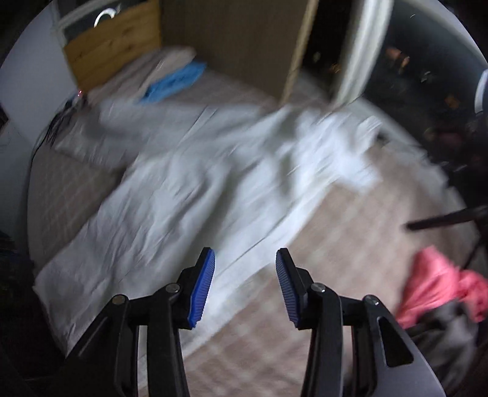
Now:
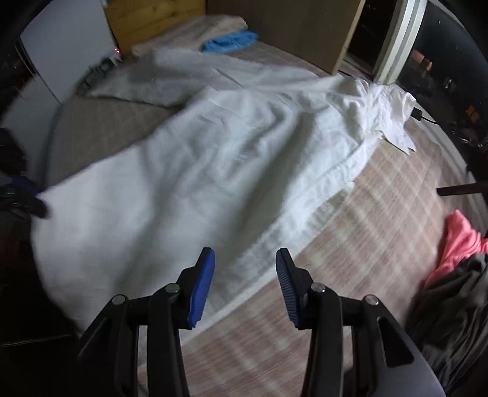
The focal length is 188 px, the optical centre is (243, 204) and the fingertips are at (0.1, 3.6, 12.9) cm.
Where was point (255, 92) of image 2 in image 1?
[184, 153]
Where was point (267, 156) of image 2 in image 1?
[189, 234]
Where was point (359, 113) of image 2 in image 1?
[297, 165]
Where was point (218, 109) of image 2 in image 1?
[146, 184]
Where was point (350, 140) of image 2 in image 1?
[280, 204]
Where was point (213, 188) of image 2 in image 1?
[146, 270]
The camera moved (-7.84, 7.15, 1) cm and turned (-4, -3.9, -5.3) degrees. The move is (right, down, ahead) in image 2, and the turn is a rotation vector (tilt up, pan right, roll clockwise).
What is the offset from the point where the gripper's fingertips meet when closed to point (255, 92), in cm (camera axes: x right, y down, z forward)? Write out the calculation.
Match in image 1: (184, 153)
Lens distortion: too large to triangulate
Depth ≈ 23.5 cm
Right of the camera ≈ 1.7 cm
Down from the camera ≈ -16.0 cm
Offset = (right, down, depth) - fingertips = (1.7, -16.0, 23.5) - (0.1, 3.6, 12.9) = (1.6, -19.6, 10.6) cm
Between the fingers? no
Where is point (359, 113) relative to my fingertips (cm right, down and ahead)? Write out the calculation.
Match in image 1: (297, 165)
Lens distortion: too large to triangulate
Depth ≈ 22.1 cm
Right of the camera ≈ 17.7 cm
Down from the camera ≈ -13.7 cm
Offset = (right, down, depth) - fingertips = (17.7, -13.7, 22.1) - (0.1, 3.6, 12.9) = (17.6, -17.3, 9.2) cm
Between the fingers? no
